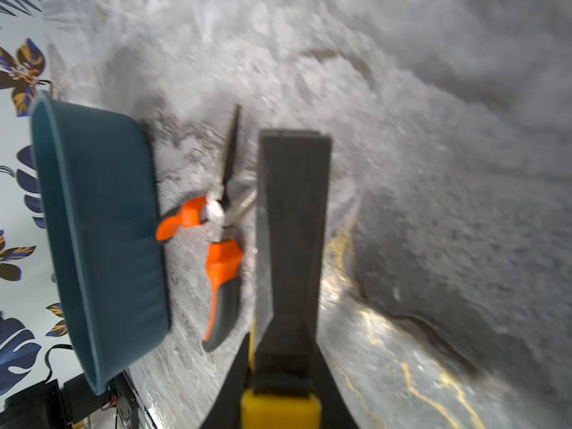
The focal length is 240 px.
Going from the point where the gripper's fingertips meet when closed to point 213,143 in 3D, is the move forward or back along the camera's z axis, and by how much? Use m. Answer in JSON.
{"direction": "forward", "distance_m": 0.063}

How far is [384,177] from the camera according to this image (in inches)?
3.74

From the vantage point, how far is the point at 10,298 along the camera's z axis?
518 millimetres

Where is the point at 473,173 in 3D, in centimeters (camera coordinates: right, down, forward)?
(6.0, -1.2, 7.8)

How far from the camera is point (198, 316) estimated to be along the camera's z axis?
0.21 metres

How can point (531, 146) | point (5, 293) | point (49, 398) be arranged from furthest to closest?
point (5, 293)
point (49, 398)
point (531, 146)

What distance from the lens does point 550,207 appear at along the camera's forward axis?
6.9 centimetres

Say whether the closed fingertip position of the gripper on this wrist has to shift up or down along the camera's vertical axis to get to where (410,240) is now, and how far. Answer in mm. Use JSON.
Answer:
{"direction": "up", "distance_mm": 40}

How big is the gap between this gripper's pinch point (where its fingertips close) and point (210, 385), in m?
0.16

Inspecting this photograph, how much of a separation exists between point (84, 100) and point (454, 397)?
0.47 metres

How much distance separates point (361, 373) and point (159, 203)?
204 millimetres

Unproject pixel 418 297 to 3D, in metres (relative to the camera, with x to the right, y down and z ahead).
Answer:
(0.051, 0.030, 0.094)

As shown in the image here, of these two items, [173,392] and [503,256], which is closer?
[503,256]

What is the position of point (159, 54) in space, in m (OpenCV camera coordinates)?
(-0.100, -0.118, 0.185)

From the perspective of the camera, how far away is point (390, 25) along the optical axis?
86mm

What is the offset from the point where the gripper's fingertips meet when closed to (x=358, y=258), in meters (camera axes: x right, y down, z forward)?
(0.033, -0.031, 0.011)

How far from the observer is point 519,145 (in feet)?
0.23

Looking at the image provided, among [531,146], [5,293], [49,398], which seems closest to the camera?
[531,146]

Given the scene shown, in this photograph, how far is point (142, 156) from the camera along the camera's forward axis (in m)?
0.21

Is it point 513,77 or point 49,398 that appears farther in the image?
point 49,398

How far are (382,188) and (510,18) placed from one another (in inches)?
2.21

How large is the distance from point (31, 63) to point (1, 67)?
4.4 cm

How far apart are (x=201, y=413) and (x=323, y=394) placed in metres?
0.23

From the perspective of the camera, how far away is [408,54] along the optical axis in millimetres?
84

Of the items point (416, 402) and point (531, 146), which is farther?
point (416, 402)

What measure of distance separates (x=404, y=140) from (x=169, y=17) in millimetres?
186

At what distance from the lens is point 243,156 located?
0.14 m
